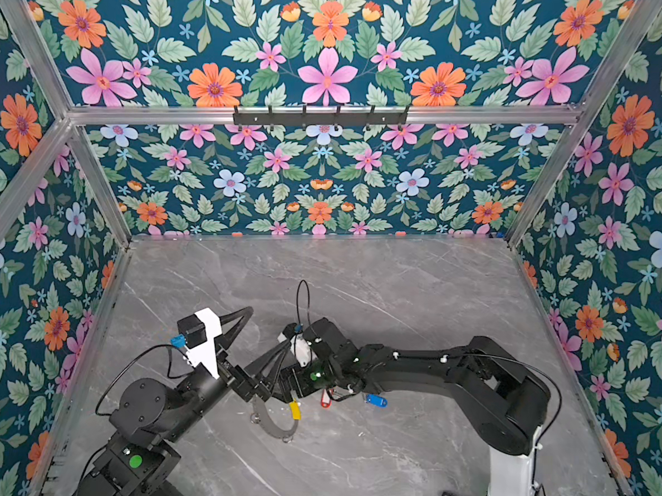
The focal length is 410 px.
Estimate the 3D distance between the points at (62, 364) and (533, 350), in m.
1.143
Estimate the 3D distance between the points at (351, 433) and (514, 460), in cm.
38.2
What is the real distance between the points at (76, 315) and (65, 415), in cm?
23.9
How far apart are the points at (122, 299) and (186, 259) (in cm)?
20.5
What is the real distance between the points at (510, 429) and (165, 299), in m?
0.870
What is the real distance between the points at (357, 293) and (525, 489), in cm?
60.2
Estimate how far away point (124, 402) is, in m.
0.483
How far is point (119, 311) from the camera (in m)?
1.073
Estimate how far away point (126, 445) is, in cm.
53.0
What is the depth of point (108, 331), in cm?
104.4
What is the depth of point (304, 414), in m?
0.895
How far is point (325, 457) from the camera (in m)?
0.843
